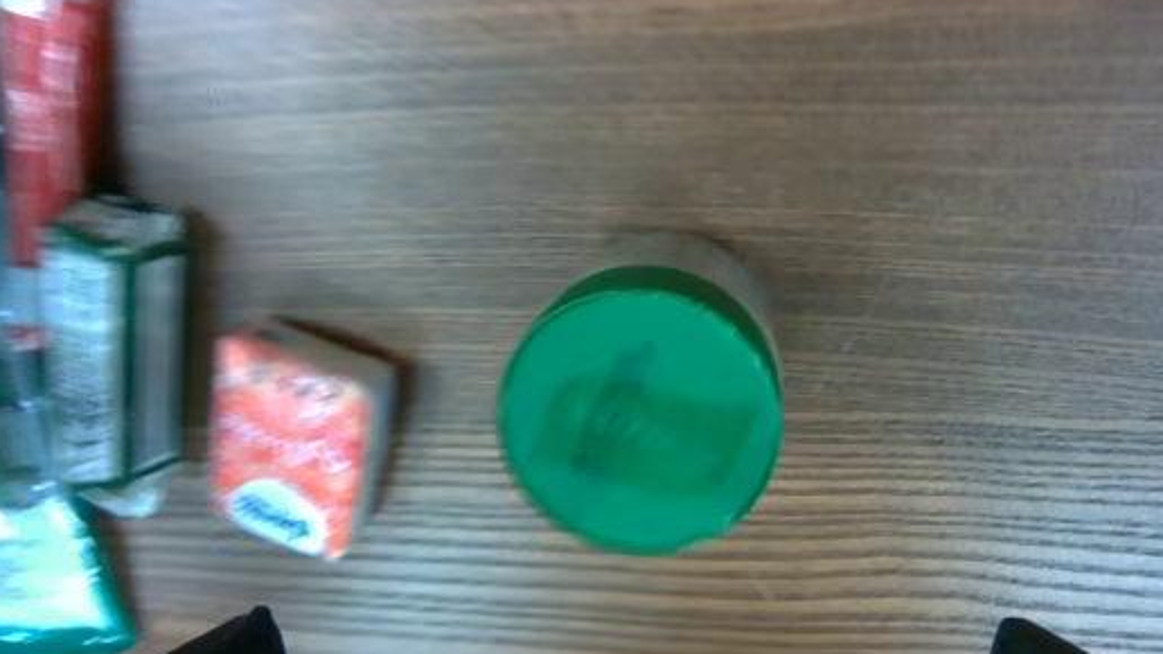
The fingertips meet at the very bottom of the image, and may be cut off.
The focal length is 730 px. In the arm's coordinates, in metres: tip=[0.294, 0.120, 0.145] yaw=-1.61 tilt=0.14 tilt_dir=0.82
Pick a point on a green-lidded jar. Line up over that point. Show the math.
Green-lidded jar: at (643, 398)
Where the gripper would land: (670, 432)
Offset right in the image ≈ -0.006 m
Offset up in the image ≈ 0.008 m
Image right, in the arm's axes = (cos(yaw), sin(yaw)) = (cos(-1.61), sin(-1.61)) = (-0.039, -0.999)
Image up, in the arm's axes = (-sin(yaw), cos(yaw)) = (0.999, -0.039)
Move = offset right * image right + offset up * image up = -0.006 * (-0.039, -0.999) + 0.008 * (0.999, -0.039) = (0.008, 0.006) m
Goal = tip + move = (0.294, 0.120) + (0.008, 0.006) = (0.302, 0.126) m
Distance to move = sqrt(0.008^2 + 0.006^2) = 0.010 m
Lined up already (within 0.02 m)? 0.010 < 0.02, so yes
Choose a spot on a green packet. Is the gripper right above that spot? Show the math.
Green packet: at (21, 603)
Where the gripper would land: (670, 432)
Offset right in the image ≈ -0.283 m
Offset up in the image ≈ -0.130 m
Image right, in the arm's axes = (cos(yaw), sin(yaw)) = (cos(-1.61), sin(-1.61)) = (-0.039, -0.999)
Image up, in the arm's axes = (-sin(yaw), cos(yaw)) = (0.999, -0.039)
Move = offset right * image right + offset up * image up = -0.283 * (-0.039, -0.999) + (-0.130) * (0.999, -0.039) = (-0.119, 0.288) m
Goal = tip + move = (0.294, 0.120) + (-0.119, 0.288) = (0.175, 0.408) m
Distance to move = sqrt((-0.119)^2 + 0.288^2) = 0.312 m
Lined up (within 0.02 m)? 0.312 >= 0.02, so no
